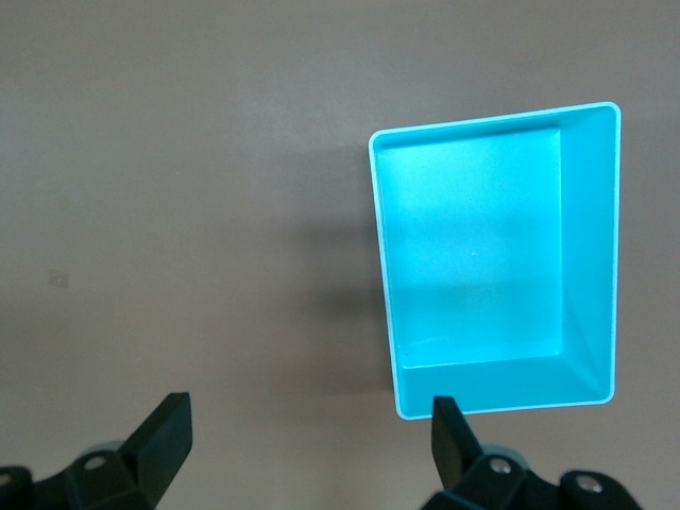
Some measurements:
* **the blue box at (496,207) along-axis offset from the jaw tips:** 0.352 m
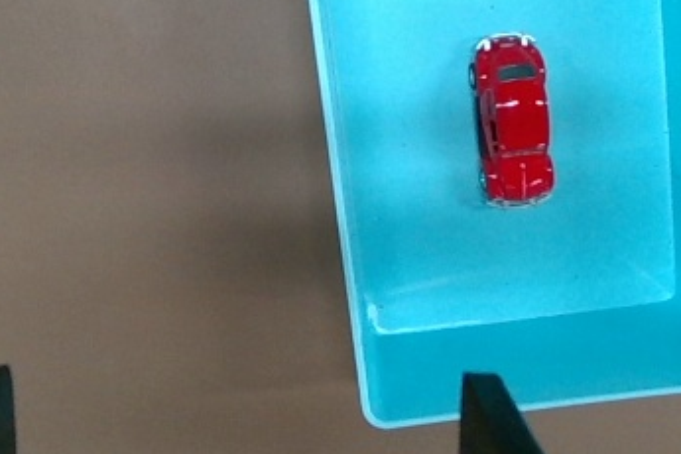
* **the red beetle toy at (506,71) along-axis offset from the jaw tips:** 0.324 m
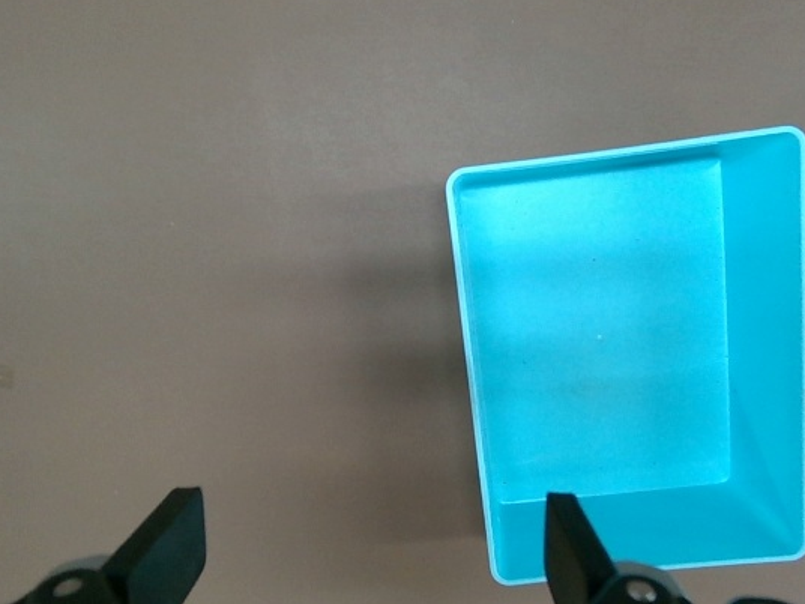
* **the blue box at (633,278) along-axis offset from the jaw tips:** 0.339 m
